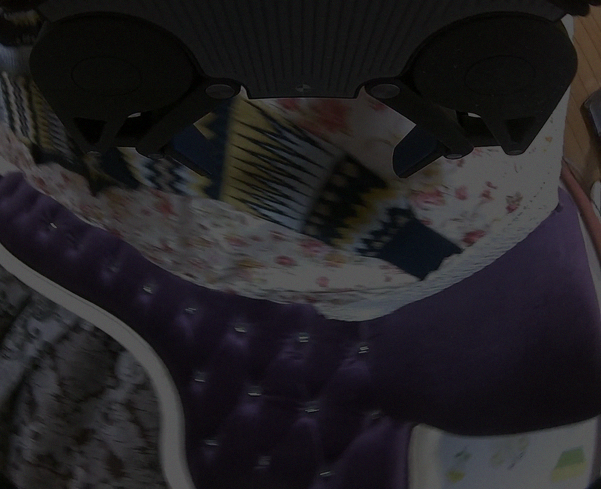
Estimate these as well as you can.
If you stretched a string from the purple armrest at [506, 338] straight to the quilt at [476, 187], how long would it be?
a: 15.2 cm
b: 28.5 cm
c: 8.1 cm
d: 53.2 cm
a
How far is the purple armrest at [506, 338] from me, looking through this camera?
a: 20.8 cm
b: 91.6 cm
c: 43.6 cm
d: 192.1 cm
a
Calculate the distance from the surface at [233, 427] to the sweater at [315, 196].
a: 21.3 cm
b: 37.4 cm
b
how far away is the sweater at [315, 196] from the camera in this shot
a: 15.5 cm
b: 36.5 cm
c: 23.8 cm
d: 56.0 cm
c
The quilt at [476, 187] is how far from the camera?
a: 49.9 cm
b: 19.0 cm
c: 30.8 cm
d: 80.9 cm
b
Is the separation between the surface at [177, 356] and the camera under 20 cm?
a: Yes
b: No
b
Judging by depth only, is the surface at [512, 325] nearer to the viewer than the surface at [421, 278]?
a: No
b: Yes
b
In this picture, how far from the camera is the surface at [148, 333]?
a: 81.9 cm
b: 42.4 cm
b
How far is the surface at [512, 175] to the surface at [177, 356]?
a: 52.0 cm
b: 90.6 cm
a
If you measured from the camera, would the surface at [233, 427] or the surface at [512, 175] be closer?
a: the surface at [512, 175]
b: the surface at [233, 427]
a
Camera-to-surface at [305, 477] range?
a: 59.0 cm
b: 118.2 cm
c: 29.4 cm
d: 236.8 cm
c
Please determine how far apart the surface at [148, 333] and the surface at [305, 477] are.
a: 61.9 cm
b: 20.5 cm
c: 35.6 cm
c
